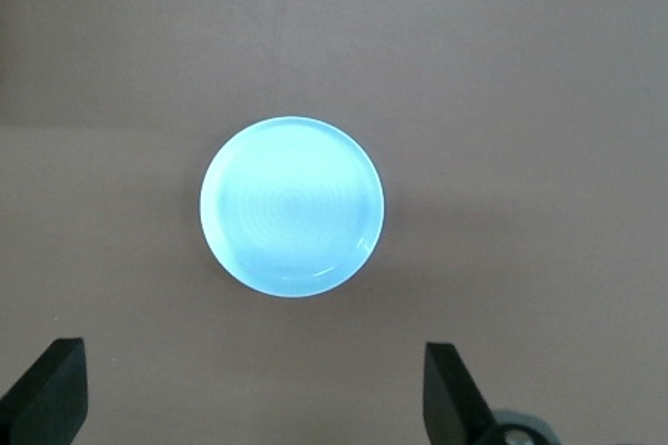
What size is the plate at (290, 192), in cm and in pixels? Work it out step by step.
Real span ~ 18.6 cm
Opposite edges: (200, 206), (383, 206)
Span in pixels = 383 - 200 = 183 px
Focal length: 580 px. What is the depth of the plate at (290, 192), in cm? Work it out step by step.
Depth = focal length * real span / span in pixels = 580 * 18.6 / 183 = 59.0 cm
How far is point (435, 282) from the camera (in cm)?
60.1
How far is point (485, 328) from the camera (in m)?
0.603
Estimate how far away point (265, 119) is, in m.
0.590
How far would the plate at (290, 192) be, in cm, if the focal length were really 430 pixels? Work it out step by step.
Depth = focal length * real span / span in pixels = 430 * 18.6 / 183 = 43.7 cm
